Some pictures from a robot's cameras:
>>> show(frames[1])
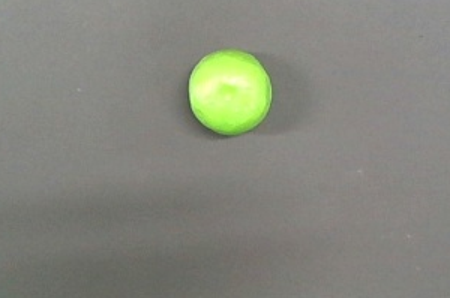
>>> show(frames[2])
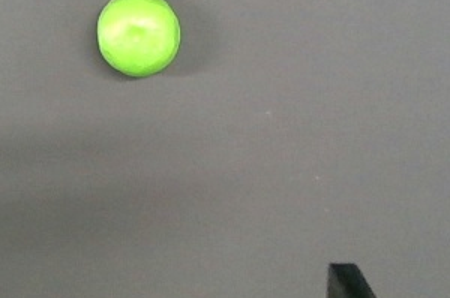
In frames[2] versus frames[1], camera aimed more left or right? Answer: right
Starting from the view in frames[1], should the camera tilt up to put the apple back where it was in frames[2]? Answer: no
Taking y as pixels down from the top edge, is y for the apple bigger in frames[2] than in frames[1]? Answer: no
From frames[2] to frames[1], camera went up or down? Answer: up
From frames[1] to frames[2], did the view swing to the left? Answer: no
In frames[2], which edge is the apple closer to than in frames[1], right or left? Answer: left
